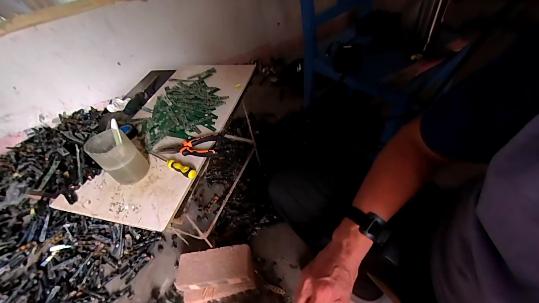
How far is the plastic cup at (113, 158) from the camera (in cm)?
50.2
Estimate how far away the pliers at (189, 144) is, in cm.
55.5
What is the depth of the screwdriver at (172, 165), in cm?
53.6
